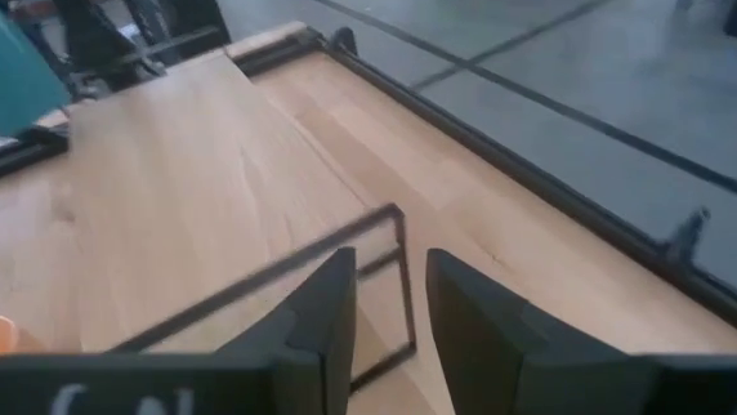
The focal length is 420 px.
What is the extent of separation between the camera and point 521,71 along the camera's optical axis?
2.159m

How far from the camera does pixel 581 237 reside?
1.447ft

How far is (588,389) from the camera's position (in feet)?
0.151

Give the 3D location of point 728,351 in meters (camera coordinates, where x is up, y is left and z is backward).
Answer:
(-0.117, -0.293, -0.347)

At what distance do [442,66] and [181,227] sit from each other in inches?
86.25

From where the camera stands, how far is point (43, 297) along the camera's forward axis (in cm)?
46.9

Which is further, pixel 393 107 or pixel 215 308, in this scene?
pixel 393 107

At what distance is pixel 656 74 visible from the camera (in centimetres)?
200.7

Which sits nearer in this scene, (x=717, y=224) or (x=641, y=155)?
(x=717, y=224)

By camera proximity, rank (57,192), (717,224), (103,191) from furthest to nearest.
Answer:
(717,224), (57,192), (103,191)

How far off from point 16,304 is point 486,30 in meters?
2.588

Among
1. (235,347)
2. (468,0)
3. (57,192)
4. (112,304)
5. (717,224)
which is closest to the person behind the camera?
(235,347)

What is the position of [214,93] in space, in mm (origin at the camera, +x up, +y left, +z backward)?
(121, 164, -443)

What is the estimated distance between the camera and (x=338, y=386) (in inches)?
2.93

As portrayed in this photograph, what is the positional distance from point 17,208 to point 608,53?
2.493m

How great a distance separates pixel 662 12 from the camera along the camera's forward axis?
2.420m

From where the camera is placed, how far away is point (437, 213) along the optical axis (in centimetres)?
48.7

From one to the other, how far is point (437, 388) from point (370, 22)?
2793mm

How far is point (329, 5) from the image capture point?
9.705ft

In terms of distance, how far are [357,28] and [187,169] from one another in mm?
2627

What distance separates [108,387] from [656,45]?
108.21 inches

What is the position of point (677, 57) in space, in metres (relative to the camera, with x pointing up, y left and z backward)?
(0.738, -1.515, -2.078)

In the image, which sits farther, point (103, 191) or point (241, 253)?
point (103, 191)
